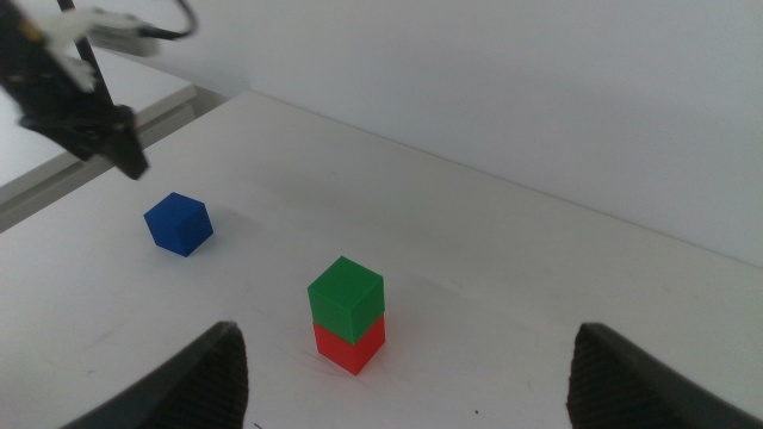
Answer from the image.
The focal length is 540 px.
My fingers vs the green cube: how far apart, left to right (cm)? About 4.0 cm left.
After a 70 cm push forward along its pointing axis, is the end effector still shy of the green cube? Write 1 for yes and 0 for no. 0
